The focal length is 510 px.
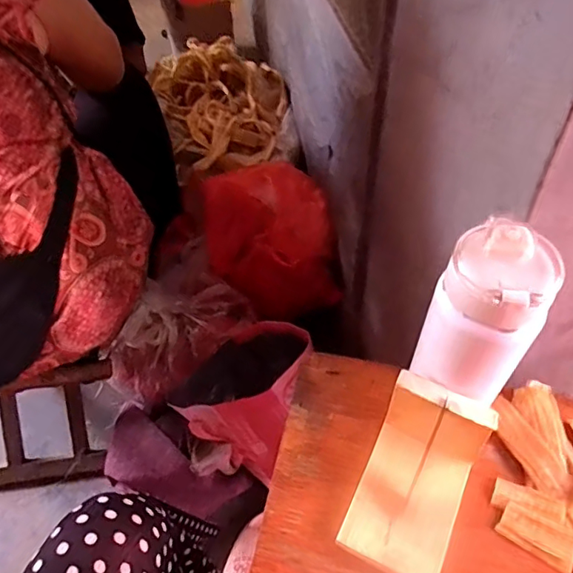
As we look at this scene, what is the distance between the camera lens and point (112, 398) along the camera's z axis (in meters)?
0.909

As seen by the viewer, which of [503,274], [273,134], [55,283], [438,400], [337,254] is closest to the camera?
[503,274]

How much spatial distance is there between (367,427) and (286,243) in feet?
1.524

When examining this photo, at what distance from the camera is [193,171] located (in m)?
0.947

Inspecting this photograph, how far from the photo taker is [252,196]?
0.905m

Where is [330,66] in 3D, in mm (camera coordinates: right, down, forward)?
(59, -297, 685)

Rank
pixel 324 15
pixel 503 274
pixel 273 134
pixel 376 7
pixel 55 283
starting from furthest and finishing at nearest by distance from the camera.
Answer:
1. pixel 273 134
2. pixel 324 15
3. pixel 55 283
4. pixel 376 7
5. pixel 503 274

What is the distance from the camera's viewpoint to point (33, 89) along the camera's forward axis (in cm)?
54.4

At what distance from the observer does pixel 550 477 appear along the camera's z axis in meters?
0.408

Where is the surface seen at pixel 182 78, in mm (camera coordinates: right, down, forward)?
(-226, -452, 1102)

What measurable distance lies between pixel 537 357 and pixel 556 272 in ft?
0.672

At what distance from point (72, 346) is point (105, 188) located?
0.217 meters

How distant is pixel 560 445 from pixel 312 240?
0.514m

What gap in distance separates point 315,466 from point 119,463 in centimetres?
45.2

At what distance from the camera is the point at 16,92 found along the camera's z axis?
0.524m

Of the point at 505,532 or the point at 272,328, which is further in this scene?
the point at 272,328

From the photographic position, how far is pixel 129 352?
0.851m

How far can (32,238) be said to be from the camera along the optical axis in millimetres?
565

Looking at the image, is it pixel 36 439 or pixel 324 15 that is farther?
pixel 36 439

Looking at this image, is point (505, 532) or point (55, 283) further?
point (55, 283)

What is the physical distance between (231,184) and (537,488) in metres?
0.662

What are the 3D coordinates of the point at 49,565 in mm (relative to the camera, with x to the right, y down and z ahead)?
(-165, 194, 353)

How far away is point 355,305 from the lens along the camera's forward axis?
0.820 meters
